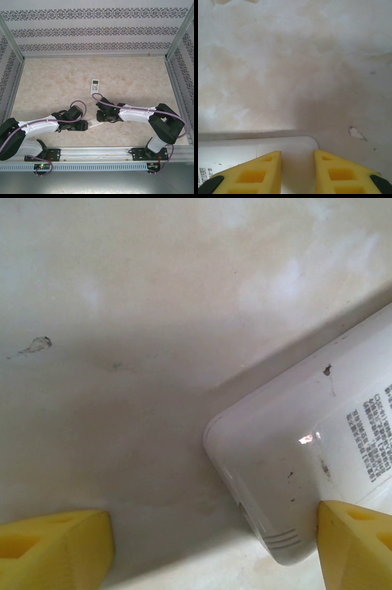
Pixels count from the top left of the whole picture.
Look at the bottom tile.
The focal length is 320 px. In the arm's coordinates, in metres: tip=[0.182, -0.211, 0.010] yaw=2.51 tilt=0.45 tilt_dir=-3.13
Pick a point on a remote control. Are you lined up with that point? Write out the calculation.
Remote control: at (359, 410)
Spot straight below the gripper: (202, 504)
Offset right in the image ≈ 0.039 m
Offset up in the image ≈ 0.031 m
Image right, in the arm's axes = (cos(yaw), sin(yaw)) = (cos(2.51), sin(2.51)) = (-0.807, 0.590)
Image up, in the arm's axes = (-sin(yaw), cos(yaw)) = (-0.590, -0.807)
Move = offset right × image right + offset up × image up = 0.039 × (-0.807, 0.590) + 0.031 × (-0.590, -0.807) = (-0.050, -0.002) m
Goal = tip + move = (0.182, -0.211) + (-0.050, -0.002) = (0.132, -0.213) m
Length of the move = √((-0.050)² + (-0.002)²) = 0.050 m
Lined up (within 0.02 m)? 0.050 ≥ 0.02, so no
